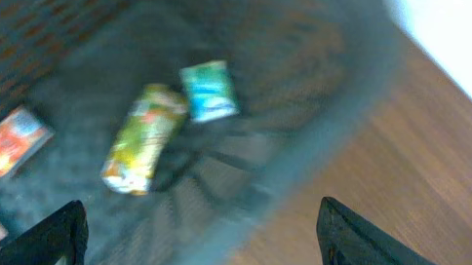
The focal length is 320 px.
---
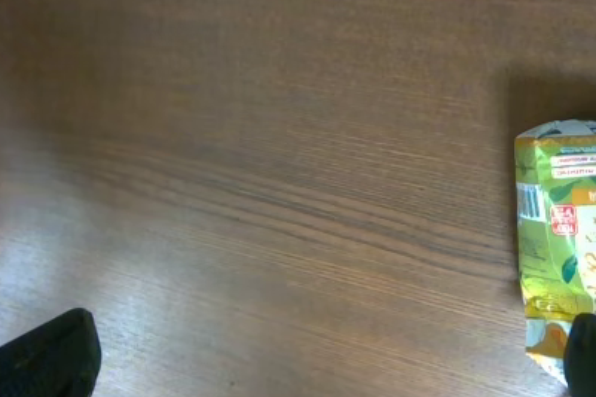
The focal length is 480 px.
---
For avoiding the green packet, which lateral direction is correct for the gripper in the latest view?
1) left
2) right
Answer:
1
